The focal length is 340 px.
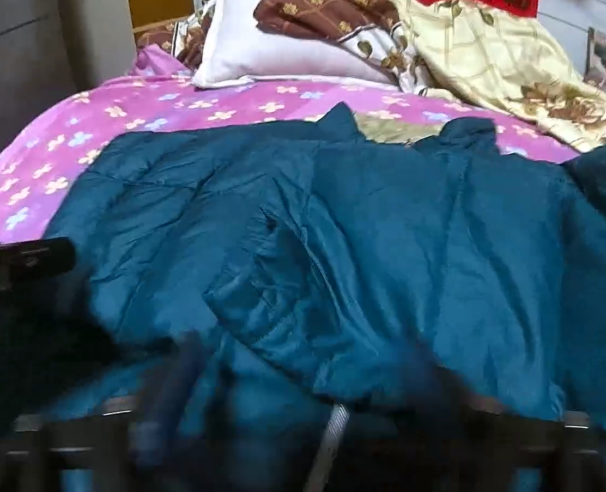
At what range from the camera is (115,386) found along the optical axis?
135 millimetres

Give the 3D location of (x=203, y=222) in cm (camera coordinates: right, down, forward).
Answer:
(-5.6, -1.4, 18.5)

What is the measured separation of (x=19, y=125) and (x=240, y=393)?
4.525 ft

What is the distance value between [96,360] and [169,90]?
62.9 centimetres

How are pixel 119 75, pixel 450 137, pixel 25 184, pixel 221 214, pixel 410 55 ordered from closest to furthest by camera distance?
pixel 221 214 → pixel 450 137 → pixel 25 184 → pixel 410 55 → pixel 119 75

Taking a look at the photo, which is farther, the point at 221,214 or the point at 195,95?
the point at 195,95

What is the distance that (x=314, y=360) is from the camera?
0.451ft

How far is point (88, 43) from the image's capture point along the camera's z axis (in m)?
1.151

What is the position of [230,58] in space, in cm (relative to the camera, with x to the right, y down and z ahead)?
(-13.8, -36.6, 57.1)

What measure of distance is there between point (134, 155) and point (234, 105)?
0.919ft

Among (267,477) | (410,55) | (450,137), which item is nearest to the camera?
(267,477)

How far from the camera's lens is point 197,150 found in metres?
0.251

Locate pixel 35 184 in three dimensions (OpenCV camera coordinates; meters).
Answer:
(-0.371, -0.088, 0.354)

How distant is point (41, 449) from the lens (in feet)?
0.158

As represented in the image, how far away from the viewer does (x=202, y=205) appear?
0.653 feet

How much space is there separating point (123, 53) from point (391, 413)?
5.301ft

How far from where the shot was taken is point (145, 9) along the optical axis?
0.979m

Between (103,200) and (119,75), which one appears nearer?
(103,200)

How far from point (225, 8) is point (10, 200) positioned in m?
0.597

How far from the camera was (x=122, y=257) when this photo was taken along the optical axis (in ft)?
0.582

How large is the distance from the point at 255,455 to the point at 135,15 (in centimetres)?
150.8

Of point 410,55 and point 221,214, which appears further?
point 410,55

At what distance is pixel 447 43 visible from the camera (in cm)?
65.2
